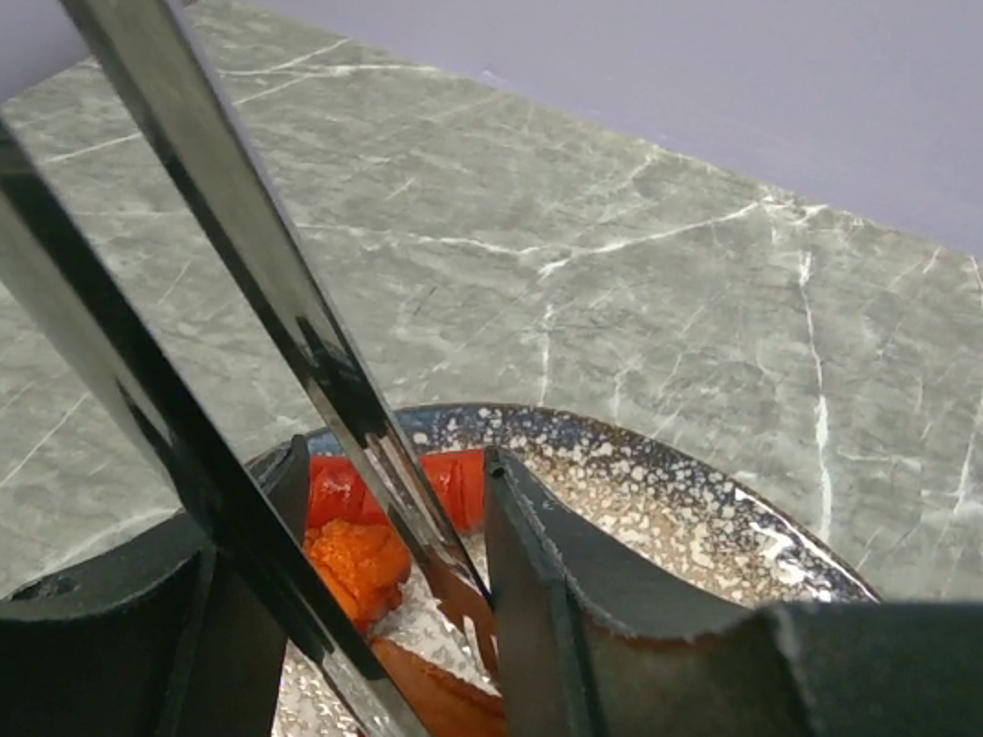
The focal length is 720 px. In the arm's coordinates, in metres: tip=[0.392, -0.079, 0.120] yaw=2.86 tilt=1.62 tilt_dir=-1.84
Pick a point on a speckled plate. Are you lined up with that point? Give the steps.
Speckled plate: at (672, 506)
Where the gripper would land if lowered vertically: (363, 607)
Gap right in the picture ~ 0.111 m
Gap up in the picture ~ 0.054 m
Picture right, in the arm's axes = (cos(yaw), sin(yaw)) = (cos(2.86), sin(2.86)) = (-0.961, 0.278)
Picture up, in the arm's axes = (-sin(yaw), cos(yaw)) = (-0.278, -0.961)
Move = gap right * picture right + gap up * picture up = 0.111 * (-0.961, 0.278) + 0.054 * (-0.278, -0.961) = (-0.122, -0.021) m
New position = tip + move = (0.392, -0.079) + (-0.122, -0.021) = (0.270, -0.100) m
Length of the move = sqrt((-0.122)**2 + (-0.021)**2) = 0.124 m
Lined up (within 0.02 m)? 0.124 >= 0.02, so no
